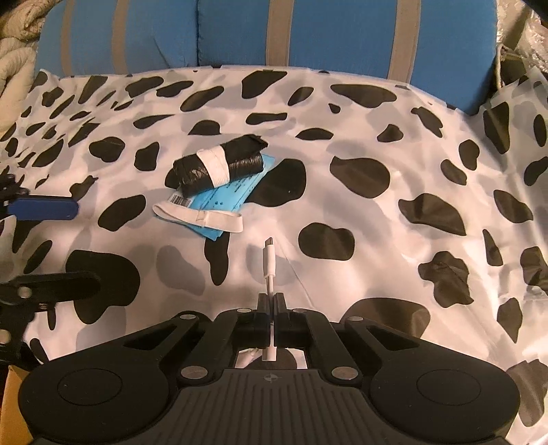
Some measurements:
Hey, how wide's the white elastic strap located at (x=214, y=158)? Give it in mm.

21 mm

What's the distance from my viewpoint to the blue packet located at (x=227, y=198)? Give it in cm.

25.2 cm

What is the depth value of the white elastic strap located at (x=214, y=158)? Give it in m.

0.234 m

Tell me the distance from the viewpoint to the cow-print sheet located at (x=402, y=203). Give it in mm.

251 mm

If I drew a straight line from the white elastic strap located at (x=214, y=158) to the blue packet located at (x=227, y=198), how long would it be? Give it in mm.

43 mm

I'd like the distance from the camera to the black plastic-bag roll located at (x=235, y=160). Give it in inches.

9.4 in

